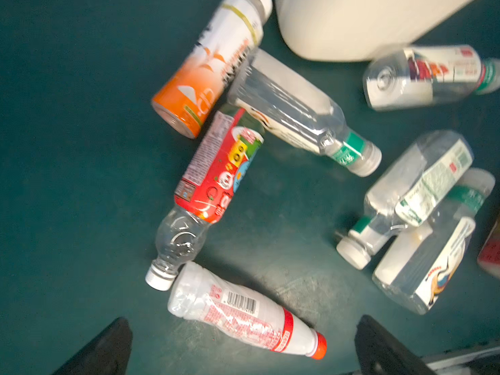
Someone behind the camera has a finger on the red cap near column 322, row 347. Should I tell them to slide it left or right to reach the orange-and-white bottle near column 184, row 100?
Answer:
left
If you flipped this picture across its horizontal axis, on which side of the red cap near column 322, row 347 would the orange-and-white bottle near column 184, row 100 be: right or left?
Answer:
left
